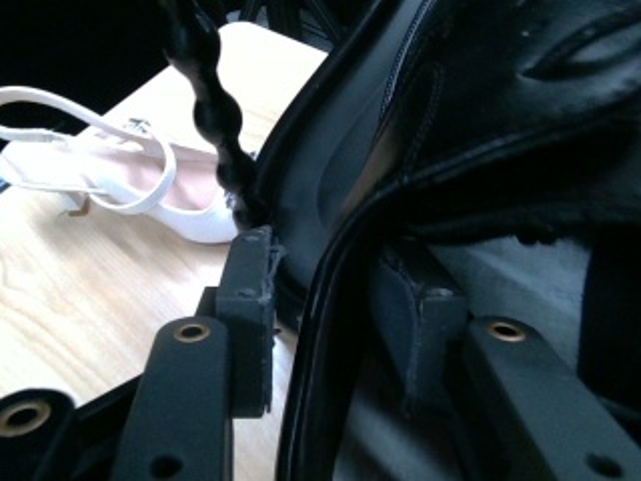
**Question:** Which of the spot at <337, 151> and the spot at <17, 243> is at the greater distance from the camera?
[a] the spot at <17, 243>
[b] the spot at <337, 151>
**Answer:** a

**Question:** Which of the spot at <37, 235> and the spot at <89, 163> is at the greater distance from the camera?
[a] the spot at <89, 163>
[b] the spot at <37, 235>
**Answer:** b

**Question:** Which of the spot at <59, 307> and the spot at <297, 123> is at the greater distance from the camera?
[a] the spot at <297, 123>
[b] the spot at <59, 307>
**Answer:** b

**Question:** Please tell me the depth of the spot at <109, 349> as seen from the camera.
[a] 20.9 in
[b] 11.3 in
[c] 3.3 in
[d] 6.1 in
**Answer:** b

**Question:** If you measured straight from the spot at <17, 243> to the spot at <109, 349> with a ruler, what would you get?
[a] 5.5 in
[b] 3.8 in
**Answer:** a

